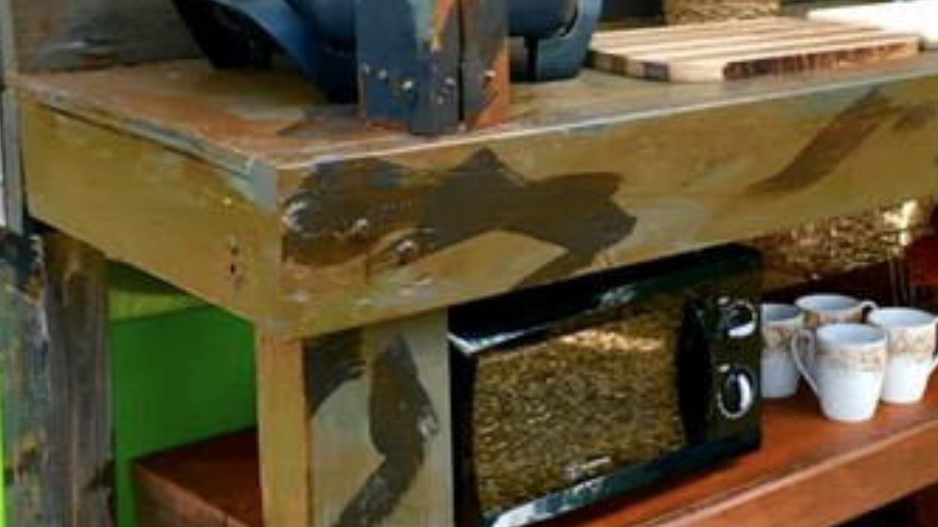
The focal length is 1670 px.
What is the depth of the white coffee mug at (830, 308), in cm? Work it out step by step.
Endpoints: (799, 312), (874, 302)
Physical size ≈ 14.2 cm
Apparent size = √((874 − 799)² + (312 − 302)²) = 76 px
Depth = focal length × physical size / apparent size = 1670 × 14.2 / 76 = 312.0 cm
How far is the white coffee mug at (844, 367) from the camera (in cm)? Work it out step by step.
Endpoints: (840, 322), (840, 423)
Physical size ≈ 17.3 cm
Apparent size = 423 − 322 = 101 px
Depth = focal length × physical size / apparent size = 1670 × 17.3 / 101 = 286.0 cm
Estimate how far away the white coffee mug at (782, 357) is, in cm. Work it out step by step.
Endpoints: (781, 302), (781, 400)
Physical size ≈ 17.4 cm
Apparent size = 400 − 302 = 98 px
Depth = focal length × physical size / apparent size = 1670 × 17.4 / 98 = 296.5 cm
